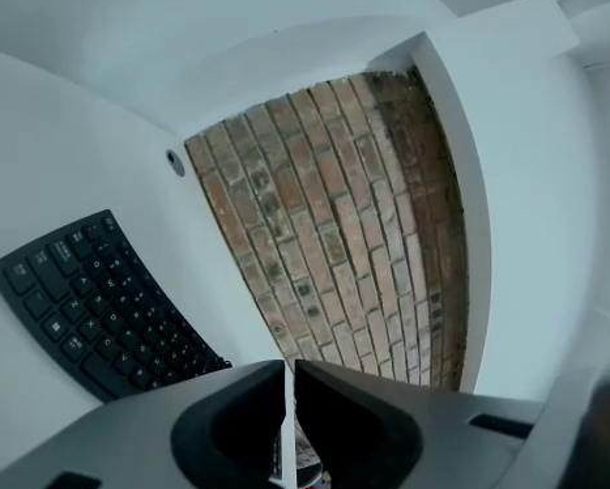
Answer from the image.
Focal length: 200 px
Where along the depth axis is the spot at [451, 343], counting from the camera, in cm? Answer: 65.3
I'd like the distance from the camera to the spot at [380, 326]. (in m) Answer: 0.570
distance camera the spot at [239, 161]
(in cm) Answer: 41.7
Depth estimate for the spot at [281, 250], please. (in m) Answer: 0.475
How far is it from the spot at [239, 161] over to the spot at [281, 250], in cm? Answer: 22.9
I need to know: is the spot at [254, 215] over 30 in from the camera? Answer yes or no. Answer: no
